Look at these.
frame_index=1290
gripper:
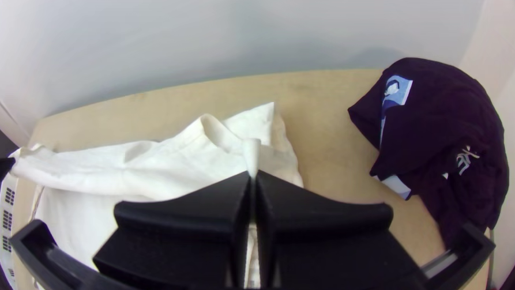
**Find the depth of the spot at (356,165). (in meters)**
Approximately 0.226 m.

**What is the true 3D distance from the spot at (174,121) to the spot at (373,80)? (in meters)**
Best guess: 0.342 m.

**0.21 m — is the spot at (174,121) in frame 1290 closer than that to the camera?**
no

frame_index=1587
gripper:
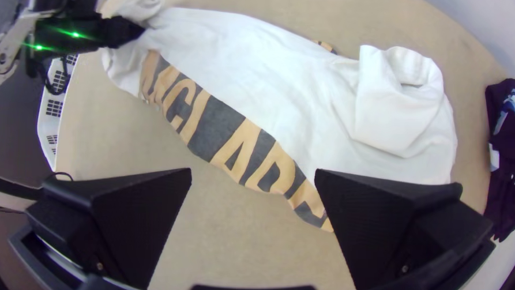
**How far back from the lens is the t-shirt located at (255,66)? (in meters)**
I'd say 0.222 m.

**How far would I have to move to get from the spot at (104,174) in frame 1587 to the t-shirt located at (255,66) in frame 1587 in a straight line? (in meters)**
The distance is about 0.370 m.

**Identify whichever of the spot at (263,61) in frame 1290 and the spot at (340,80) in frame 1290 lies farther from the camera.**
The spot at (263,61) in frame 1290 is further away.

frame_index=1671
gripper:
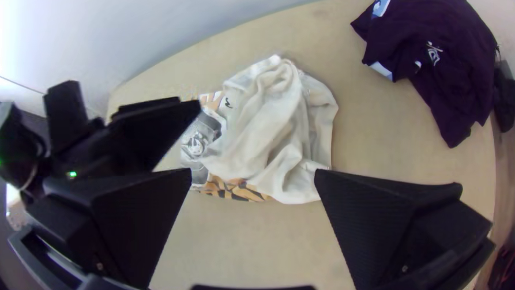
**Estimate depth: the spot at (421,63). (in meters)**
About 0.188 m.

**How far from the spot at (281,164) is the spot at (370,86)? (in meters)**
I'd say 0.198 m.

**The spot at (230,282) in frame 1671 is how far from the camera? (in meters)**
The camera is 0.345 m from the spot at (230,282) in frame 1671.

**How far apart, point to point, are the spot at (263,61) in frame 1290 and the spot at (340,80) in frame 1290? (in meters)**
I'd say 0.148 m.

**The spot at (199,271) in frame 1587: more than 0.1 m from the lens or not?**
yes

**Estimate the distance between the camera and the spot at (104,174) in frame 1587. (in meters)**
It's about 0.323 m away.

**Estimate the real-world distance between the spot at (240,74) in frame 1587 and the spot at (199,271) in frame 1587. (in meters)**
I'd say 0.310 m.

